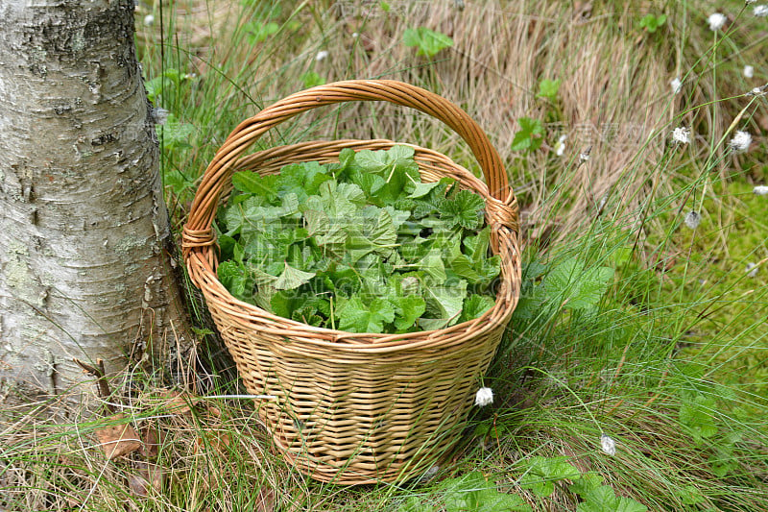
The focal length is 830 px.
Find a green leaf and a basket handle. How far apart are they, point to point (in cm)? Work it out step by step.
Green leaf: pixel (577, 283), depth ≈ 93.7 cm
Basket handle: pixel (329, 97), depth ≈ 82.7 cm
Gap in the image plane ≈ 33.2 cm
Depth gap = 93.7 − 82.7 = 11.0 cm
Distance = √(gap in the image plane² + depth gap²) = √(33.2² + 11.0²) = 35.0 cm
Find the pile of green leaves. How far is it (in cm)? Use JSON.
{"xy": [358, 244], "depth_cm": 88.3}
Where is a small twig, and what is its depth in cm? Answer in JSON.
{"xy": [99, 379], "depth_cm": 88.7}
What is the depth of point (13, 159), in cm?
80.1
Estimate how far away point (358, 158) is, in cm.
97.4
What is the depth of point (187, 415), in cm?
91.8
